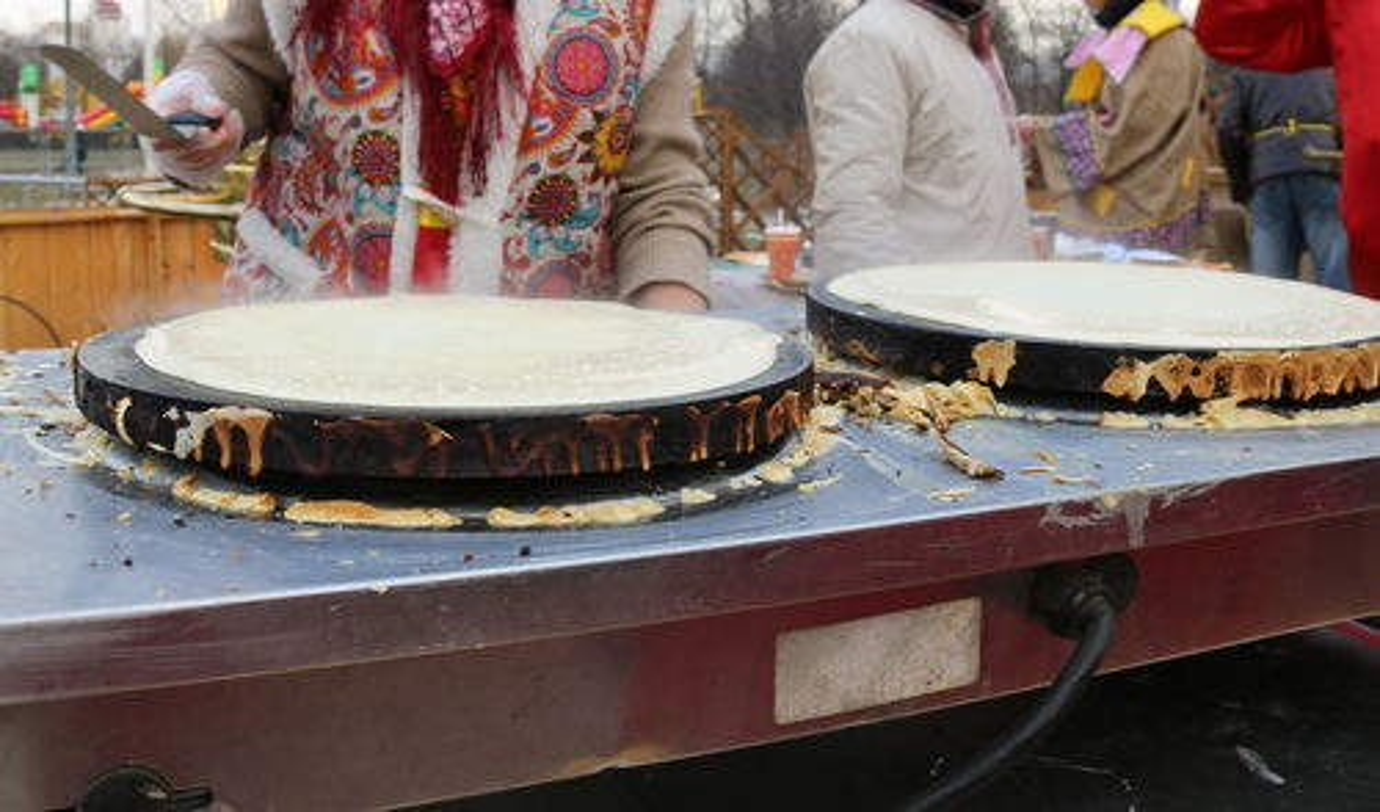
Actual length of the round metal griddle seen at (434, 432), please.
a. 0.2 m b. 0.9 m c. 0.4 m
c. 0.4 m
Check the length of the large thin crepe seen at (456, 352). I need it in metres. Round it.
0.4 m
Now find how far the large thin crepe seen at (456, 352) is from the beige knit sleeve seen at (663, 189).
a. 0.6 m b. 0.3 m
a. 0.6 m
camera to the small metal tool in hand distance pls
a. 1.5 m b. 2.7 m
a. 1.5 m
